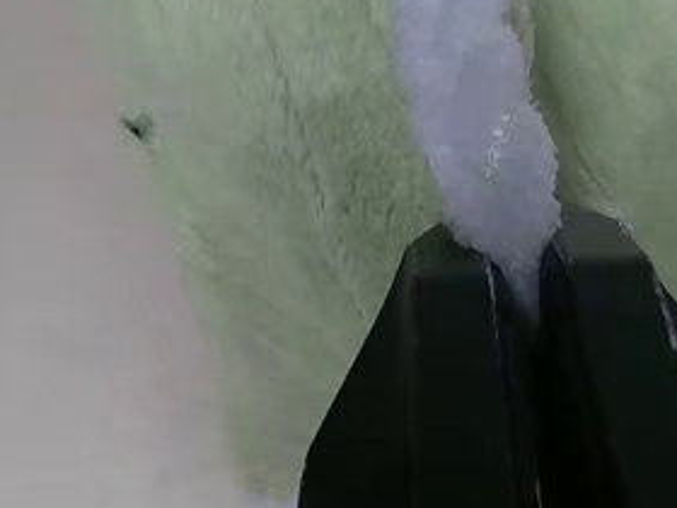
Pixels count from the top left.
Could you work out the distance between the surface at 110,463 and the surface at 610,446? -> ~0.104 m.
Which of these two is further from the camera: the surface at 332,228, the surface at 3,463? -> The surface at 3,463.
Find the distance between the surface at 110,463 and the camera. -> ~0.150 m.
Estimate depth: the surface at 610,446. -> ~0.062 m.
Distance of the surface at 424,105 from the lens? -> ~0.091 m.
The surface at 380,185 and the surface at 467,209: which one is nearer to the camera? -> The surface at 467,209.
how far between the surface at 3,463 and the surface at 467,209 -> ~0.098 m.
